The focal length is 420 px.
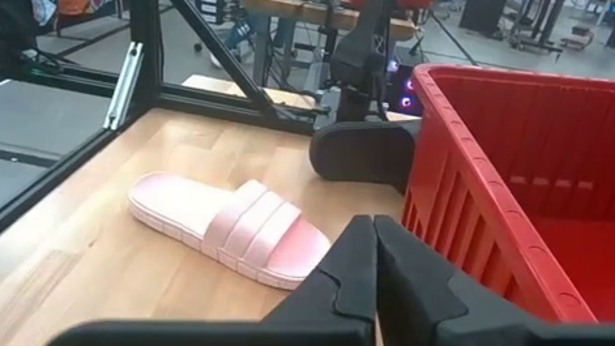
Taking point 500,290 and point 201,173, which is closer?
point 500,290

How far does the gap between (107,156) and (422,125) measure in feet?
1.43

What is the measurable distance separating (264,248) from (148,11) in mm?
467

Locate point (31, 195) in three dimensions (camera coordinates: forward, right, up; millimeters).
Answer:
(504, -320, -26)

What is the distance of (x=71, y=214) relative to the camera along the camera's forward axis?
49.1cm

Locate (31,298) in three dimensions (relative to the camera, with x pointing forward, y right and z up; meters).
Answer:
(0.388, -0.247, -0.113)

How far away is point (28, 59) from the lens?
0.76 m

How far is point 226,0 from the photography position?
1986 millimetres

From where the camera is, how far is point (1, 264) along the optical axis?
418 mm

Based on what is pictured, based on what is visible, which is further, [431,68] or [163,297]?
[431,68]

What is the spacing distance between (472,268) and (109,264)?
346 millimetres

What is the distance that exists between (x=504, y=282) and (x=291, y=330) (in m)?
0.26

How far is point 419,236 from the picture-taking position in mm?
466

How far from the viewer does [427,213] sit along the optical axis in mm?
434

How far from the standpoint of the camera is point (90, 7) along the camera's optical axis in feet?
11.92

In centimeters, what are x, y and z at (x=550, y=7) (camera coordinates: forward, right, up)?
(512.3, 303.8, 207.3)

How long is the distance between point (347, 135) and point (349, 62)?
0.14 metres

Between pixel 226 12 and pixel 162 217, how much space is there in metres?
1.75

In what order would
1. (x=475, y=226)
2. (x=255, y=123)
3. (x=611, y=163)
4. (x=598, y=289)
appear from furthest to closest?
(x=255, y=123) > (x=611, y=163) > (x=598, y=289) > (x=475, y=226)

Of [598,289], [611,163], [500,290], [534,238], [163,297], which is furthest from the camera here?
[611,163]

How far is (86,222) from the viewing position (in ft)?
1.59

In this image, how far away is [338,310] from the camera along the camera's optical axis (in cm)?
6.2

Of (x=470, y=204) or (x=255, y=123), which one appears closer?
(x=470, y=204)
